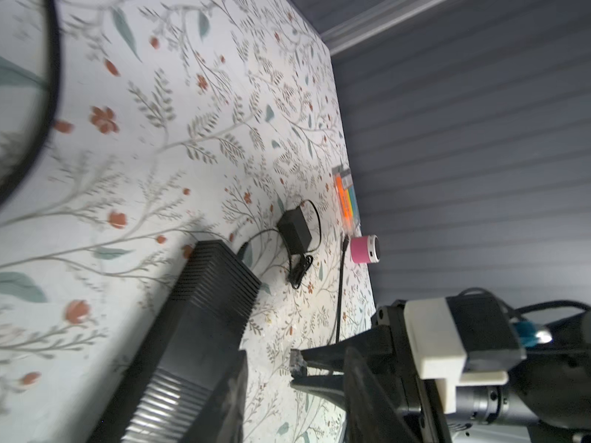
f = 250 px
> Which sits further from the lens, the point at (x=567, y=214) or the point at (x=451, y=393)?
the point at (x=567, y=214)
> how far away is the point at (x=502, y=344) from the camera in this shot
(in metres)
0.115 meters
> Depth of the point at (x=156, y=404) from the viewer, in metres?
0.142 meters
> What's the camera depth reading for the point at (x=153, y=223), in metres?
0.181 meters
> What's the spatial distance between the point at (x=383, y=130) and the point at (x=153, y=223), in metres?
0.642 meters
